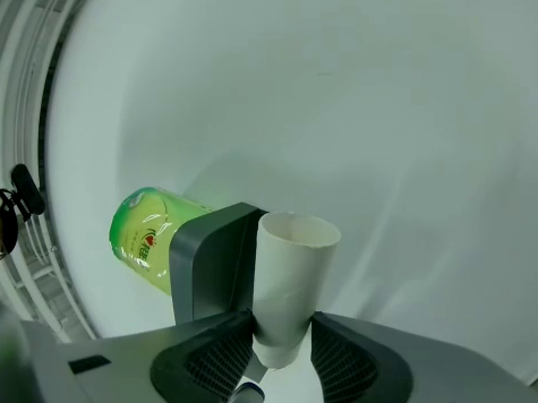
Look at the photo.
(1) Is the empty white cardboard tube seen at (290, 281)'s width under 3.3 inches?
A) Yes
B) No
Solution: A
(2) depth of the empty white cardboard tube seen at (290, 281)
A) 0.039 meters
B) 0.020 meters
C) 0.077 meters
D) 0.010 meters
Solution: C
